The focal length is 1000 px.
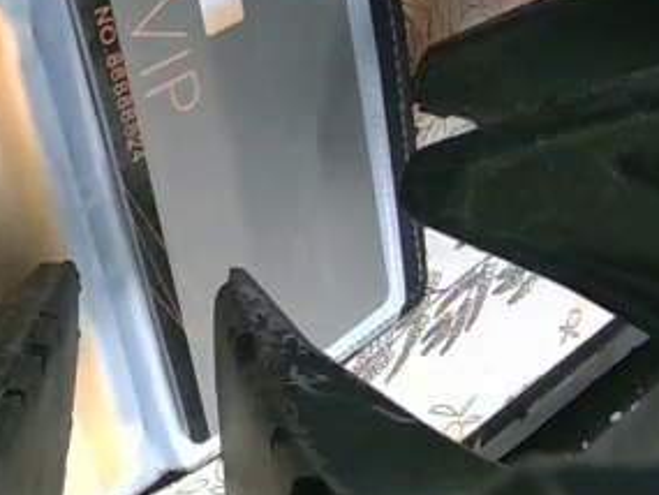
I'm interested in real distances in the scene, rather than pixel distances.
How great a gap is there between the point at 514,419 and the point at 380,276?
0.300ft

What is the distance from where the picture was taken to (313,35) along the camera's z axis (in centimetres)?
17.5

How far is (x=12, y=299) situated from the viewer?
122mm

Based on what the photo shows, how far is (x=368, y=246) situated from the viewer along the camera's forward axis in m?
0.202

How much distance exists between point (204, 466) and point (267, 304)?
0.259 feet

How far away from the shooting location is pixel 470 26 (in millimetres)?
216

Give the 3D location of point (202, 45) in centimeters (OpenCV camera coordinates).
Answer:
(-2.0, -3.2, 15.6)

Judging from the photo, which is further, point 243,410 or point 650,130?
point 650,130

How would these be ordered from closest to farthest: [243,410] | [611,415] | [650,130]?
[243,410] < [650,130] < [611,415]

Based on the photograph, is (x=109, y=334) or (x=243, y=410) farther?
(x=109, y=334)

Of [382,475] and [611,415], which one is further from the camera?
[611,415]

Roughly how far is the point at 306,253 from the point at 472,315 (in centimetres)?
7.3

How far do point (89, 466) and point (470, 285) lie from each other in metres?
0.109

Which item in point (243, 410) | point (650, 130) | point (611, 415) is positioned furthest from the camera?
point (611, 415)

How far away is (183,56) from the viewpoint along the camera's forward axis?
15.4 cm

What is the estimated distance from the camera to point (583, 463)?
0.122 ft

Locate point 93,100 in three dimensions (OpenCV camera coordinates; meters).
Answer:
(-0.035, -0.022, 0.144)

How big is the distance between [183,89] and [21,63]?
29mm

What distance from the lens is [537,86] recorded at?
0.199 meters

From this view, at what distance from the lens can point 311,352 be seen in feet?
0.355

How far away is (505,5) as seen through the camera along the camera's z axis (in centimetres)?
22.3

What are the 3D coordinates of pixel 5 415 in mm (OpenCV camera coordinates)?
(-29, 15, 86)

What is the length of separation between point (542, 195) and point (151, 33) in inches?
2.63
